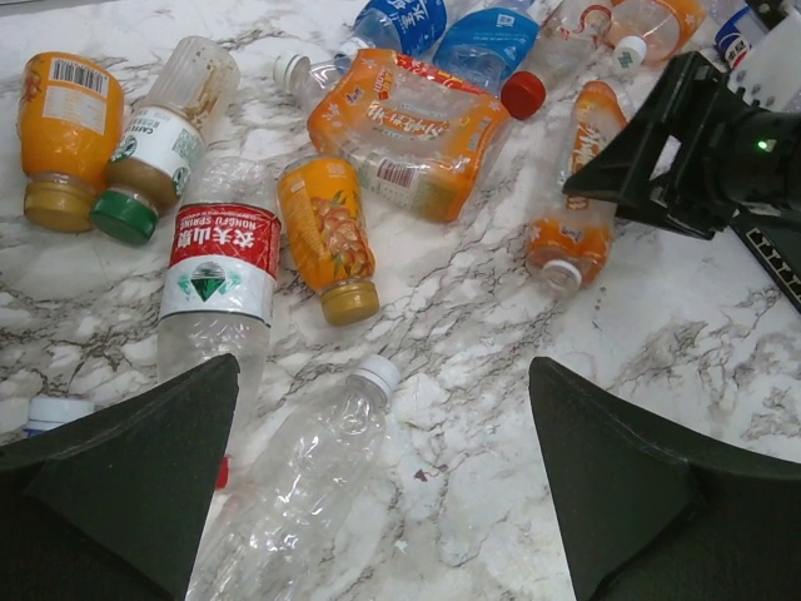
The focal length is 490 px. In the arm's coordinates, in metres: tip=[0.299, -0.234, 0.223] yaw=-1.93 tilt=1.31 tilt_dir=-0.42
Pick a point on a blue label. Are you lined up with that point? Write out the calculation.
Blue label: at (505, 31)
Going straight down, the gripper lands at: (337, 456)
Error right in the image ≈ 0.134 m
Error up in the image ≈ 0.383 m
Image right, in the arm's axes = (cos(yaw), sin(yaw)) = (cos(-1.93), sin(-1.93)) = (-0.352, -0.936)
Image up, in the arm's axes = (-sin(yaw), cos(yaw)) = (0.936, -0.352)
Move = error right × image right + error up × image up = 0.134 × (-0.352, -0.936) + 0.383 × (0.936, -0.352) = (0.311, -0.260) m
Goal = tip + move = (0.299, -0.234) + (0.311, -0.260) = (0.610, -0.494) m
Length of the move = √(0.311² + (-0.260)²) = 0.405 m
Lined up (within 0.02 m)? 0.405 ≥ 0.02, so no
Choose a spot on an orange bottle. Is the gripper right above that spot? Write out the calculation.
Orange bottle: at (73, 100)
Going straight down, the gripper lands at: (337, 456)
Error right in the image ≈ -0.196 m
Error up in the image ≈ 0.224 m
Image right, in the arm's axes = (cos(yaw), sin(yaw)) = (cos(-1.93), sin(-1.93)) = (-0.352, -0.936)
Image up, in the arm's axes = (-sin(yaw), cos(yaw)) = (0.936, -0.352)
Move = error right × image right + error up × image up = -0.196 × (-0.352, -0.936) + 0.224 × (0.936, -0.352) = (0.279, 0.105) m
Goal = tip + move = (0.299, -0.234) + (0.279, 0.105) = (0.578, -0.129) m
Length of the move = √(0.279² + 0.105²) = 0.298 m
Lined up (within 0.02 m)? 0.298 ≥ 0.02, so no
